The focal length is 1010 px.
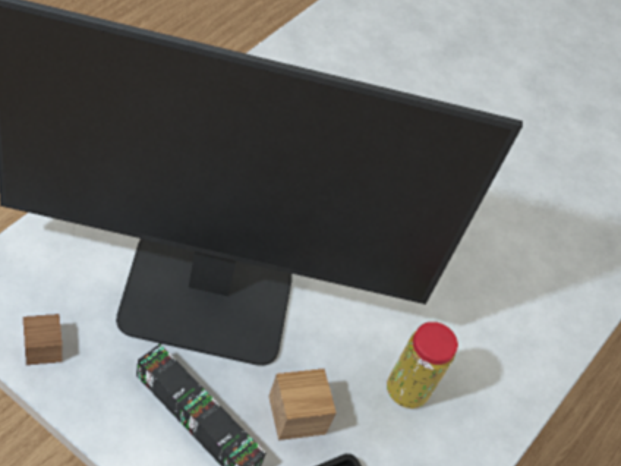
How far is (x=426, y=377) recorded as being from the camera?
1258 millimetres

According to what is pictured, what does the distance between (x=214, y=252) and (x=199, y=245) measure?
0.072 ft

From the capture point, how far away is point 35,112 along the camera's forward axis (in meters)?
1.12

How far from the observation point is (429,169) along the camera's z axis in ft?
3.61

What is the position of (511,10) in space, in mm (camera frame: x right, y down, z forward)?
(365, -402, 1862)

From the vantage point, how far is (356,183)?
113.6 cm

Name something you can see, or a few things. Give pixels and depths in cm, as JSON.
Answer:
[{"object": "box", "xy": [199, 413], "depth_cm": 121.9}, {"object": "jar", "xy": [422, 364], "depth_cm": 124.1}, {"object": "cube", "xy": [43, 339], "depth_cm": 123.7}, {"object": "block", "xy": [302, 403], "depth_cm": 123.5}]

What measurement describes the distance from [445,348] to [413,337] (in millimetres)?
41

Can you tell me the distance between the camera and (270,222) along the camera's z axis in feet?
3.98

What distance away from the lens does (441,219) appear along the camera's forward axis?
1.16 meters

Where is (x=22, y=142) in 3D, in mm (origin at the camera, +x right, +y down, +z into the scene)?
(-332, -104, 1160)

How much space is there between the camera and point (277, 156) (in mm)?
1118

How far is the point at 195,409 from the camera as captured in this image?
4.007 ft

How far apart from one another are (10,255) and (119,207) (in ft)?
0.71
